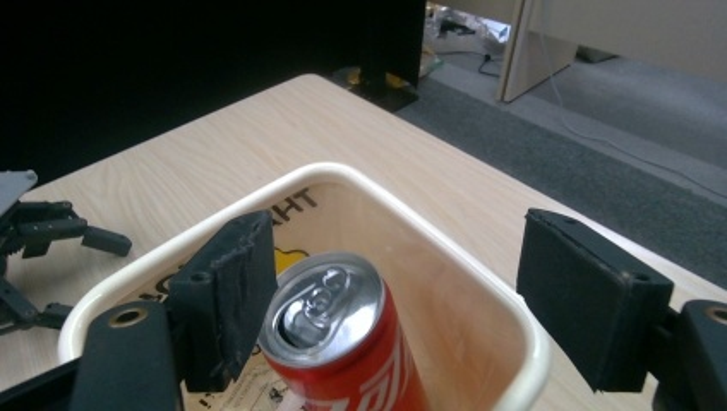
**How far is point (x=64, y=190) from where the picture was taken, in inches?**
Around 17.8 inches.

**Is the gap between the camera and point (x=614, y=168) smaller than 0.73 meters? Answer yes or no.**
No.

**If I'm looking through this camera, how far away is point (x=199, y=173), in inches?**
Around 18.0 inches.

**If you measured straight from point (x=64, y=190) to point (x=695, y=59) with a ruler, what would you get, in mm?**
Around 1585 millimeters.

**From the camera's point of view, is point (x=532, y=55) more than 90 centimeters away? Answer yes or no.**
Yes.

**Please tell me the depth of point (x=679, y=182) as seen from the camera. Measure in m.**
Around 1.272 meters.

